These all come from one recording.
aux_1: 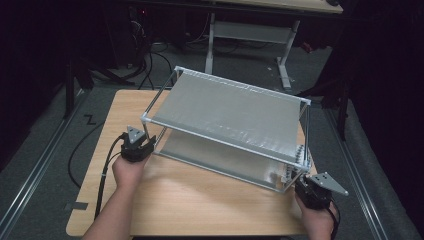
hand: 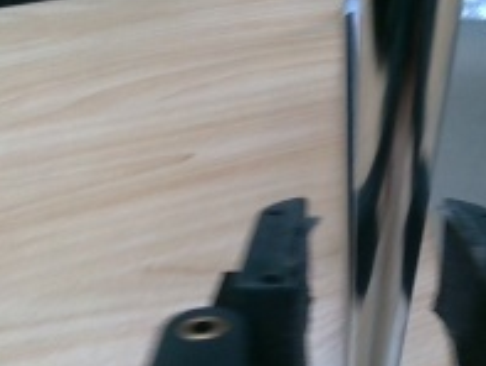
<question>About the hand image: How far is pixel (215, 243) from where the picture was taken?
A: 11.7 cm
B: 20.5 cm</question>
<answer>B</answer>
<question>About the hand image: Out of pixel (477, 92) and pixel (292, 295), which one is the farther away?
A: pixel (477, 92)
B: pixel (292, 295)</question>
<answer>A</answer>
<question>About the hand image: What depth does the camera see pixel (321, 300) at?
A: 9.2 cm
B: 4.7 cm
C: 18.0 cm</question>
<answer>C</answer>
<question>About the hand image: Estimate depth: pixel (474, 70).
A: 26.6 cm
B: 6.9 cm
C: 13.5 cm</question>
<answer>A</answer>
